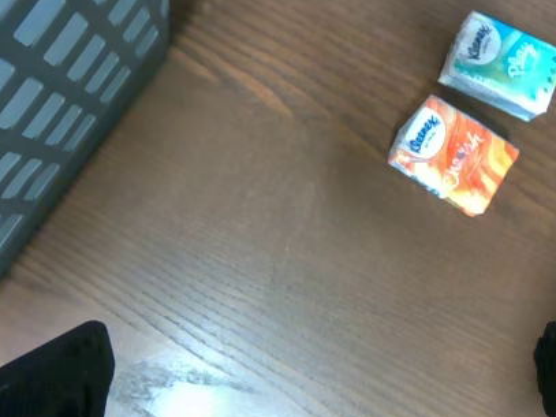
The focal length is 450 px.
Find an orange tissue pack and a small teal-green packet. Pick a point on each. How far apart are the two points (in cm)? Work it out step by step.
Orange tissue pack: pixel (448, 153), depth ≈ 29.8 cm
Small teal-green packet: pixel (503, 66), depth ≈ 30.6 cm
Gap in the image plane ≈ 7.3 cm
Depth gap = 30.6 - 29.8 = 0.8 cm
Distance = √(gap in the image plane² + depth gap²) = √(7.3² + 0.8²) = 7.3 cm
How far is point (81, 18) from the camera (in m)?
0.20
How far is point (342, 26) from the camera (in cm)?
33.7
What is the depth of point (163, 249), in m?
0.31
